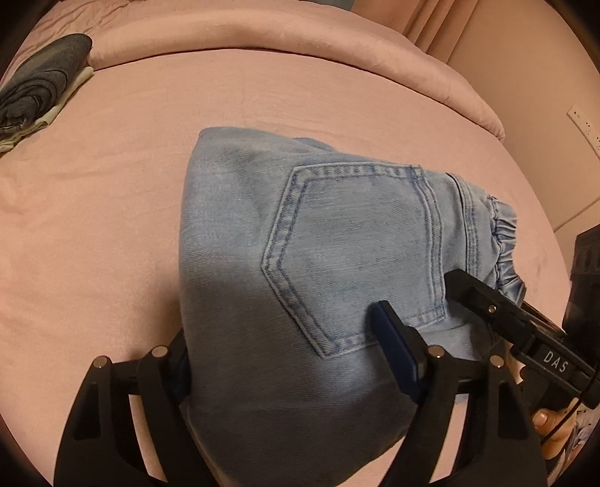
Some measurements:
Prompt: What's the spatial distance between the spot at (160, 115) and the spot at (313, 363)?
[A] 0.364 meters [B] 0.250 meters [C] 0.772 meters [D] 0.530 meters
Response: [B]

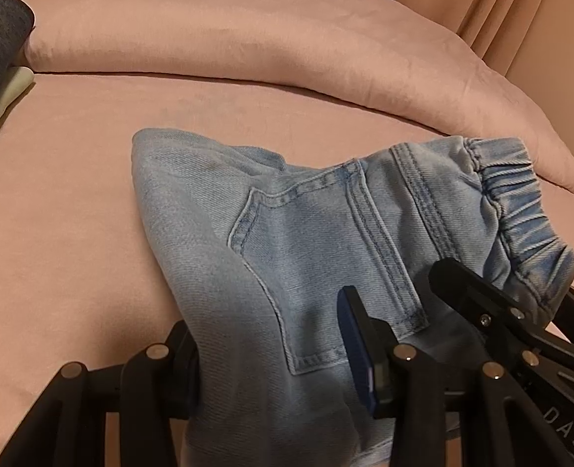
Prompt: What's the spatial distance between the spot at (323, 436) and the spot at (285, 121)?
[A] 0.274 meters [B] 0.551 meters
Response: [A]

